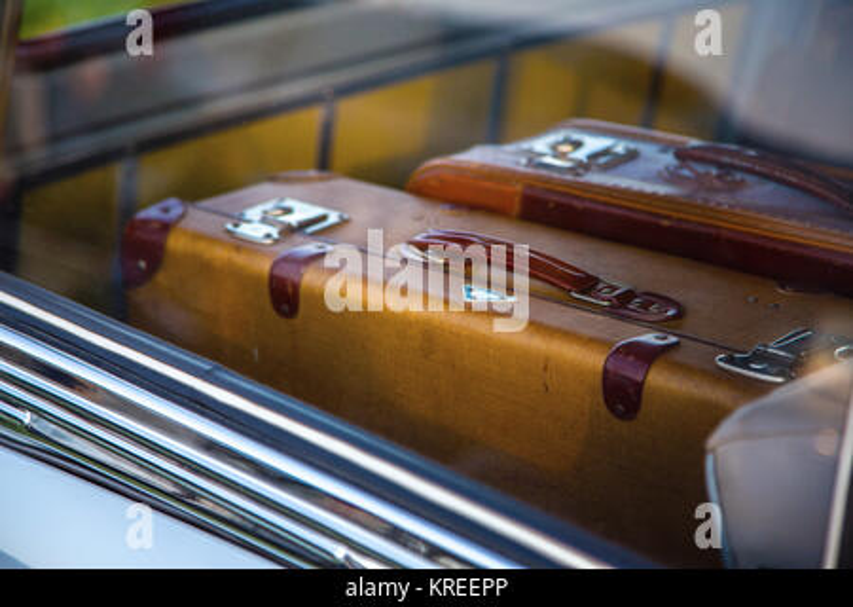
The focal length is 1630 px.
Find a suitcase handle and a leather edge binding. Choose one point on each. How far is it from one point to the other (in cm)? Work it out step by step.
Suitcase handle: pixel (563, 277), depth ≈ 86.8 cm
Leather edge binding: pixel (290, 277), depth ≈ 91.1 cm
Difference in the image plane ≈ 14.9 cm
Depth difference = 91.1 - 86.8 = 4.3 cm
Distance = √(difference in the image plane² + depth difference²) = √(14.9² + 4.3²) = 15.5 cm
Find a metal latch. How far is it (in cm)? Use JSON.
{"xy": [281, 219], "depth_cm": 96.6}
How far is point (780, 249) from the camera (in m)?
0.916
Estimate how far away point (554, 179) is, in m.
0.996
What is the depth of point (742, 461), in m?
0.657
